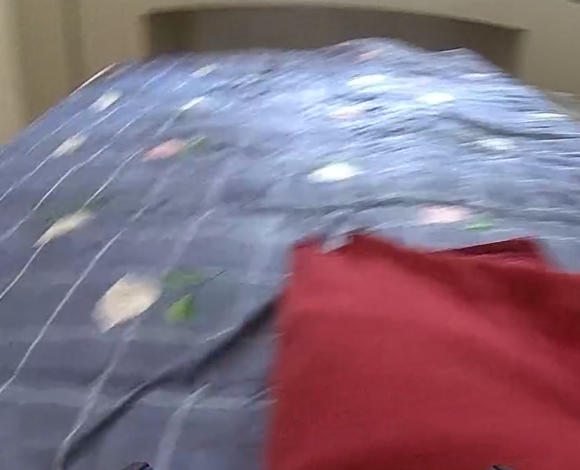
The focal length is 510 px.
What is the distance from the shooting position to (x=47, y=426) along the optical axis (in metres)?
0.259

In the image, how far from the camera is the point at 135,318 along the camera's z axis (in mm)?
341

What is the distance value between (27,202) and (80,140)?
0.201 meters

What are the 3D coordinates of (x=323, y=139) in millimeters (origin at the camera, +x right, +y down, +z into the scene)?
(43, -129, 676)

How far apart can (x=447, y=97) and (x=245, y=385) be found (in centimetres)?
74.6

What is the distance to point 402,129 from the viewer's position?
69.9cm

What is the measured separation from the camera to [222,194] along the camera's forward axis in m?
0.520

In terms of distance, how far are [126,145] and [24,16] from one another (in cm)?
153.2

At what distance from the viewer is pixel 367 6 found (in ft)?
5.518

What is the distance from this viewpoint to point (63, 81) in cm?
182.9

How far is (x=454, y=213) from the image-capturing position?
472 millimetres

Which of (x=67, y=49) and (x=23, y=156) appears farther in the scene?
(x=67, y=49)

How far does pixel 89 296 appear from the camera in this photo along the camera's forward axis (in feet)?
1.194

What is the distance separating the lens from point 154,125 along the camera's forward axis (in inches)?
29.00

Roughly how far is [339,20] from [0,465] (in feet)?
6.189

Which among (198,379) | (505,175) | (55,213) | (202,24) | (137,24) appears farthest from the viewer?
(202,24)

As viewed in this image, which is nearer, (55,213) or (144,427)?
(144,427)

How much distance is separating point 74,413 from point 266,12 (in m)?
1.878

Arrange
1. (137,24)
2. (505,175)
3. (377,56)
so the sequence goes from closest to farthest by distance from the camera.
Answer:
1. (505,175)
2. (377,56)
3. (137,24)

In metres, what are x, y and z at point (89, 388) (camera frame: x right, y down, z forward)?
(-0.124, 0.089, 0.285)

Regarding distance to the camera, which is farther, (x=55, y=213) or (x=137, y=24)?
(x=137, y=24)

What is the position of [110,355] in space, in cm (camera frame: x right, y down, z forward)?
(-11.7, 7.4, 31.0)

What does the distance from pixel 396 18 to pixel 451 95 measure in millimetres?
1045
